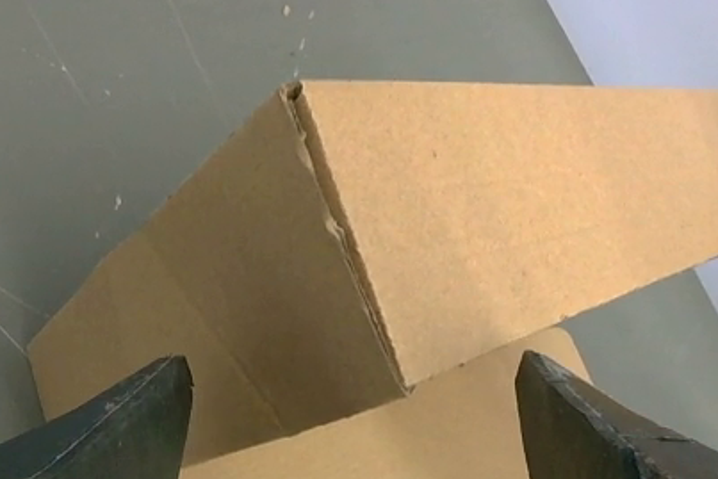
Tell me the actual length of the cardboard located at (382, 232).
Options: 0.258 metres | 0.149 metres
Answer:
0.258 metres
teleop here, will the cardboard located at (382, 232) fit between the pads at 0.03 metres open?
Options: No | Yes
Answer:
No
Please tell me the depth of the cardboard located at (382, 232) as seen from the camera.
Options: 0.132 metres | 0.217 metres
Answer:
0.132 metres
